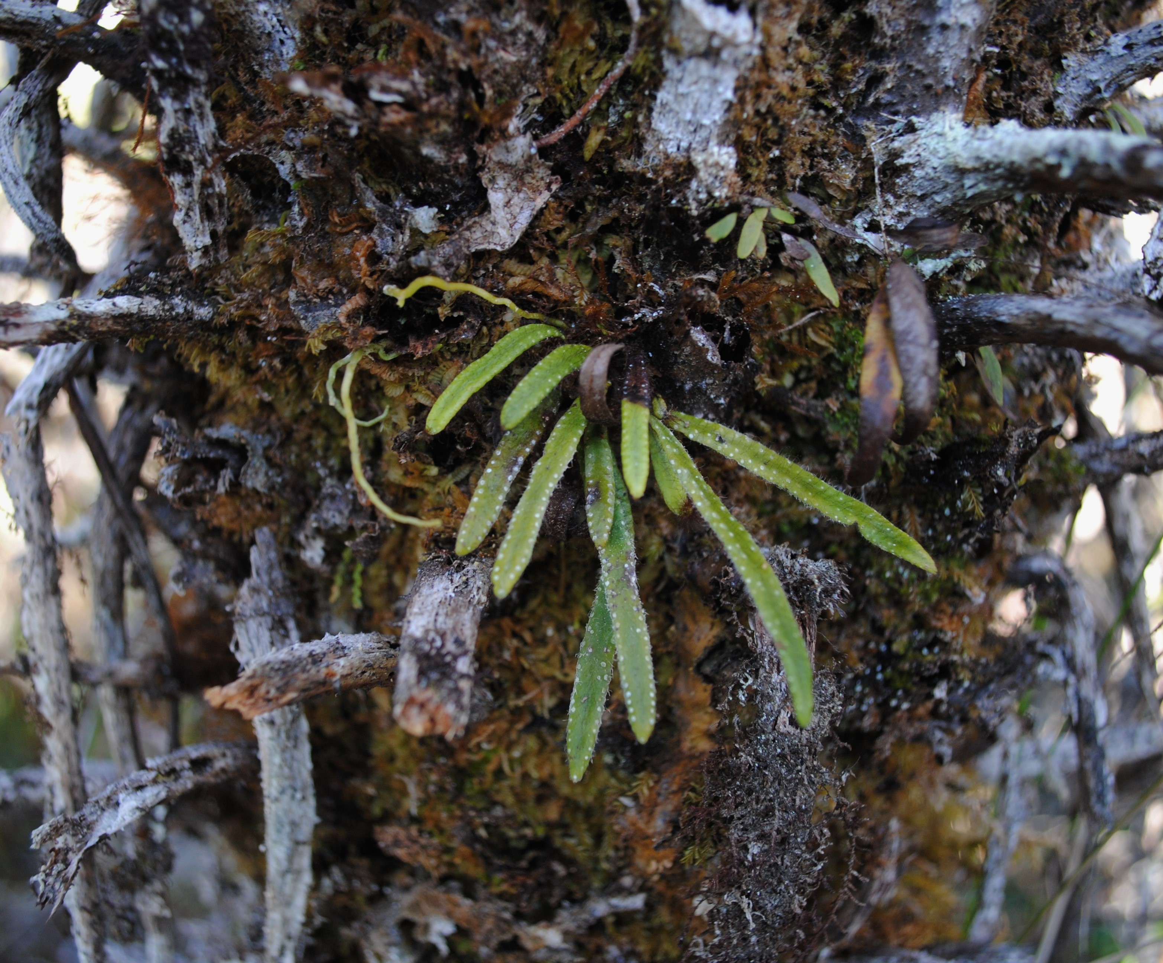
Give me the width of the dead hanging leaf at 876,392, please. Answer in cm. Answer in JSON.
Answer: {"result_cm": 0.4}
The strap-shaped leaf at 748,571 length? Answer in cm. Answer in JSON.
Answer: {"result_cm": 4.1}
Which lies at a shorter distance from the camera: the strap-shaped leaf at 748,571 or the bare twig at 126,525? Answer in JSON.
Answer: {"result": "strap-shaped leaf"}
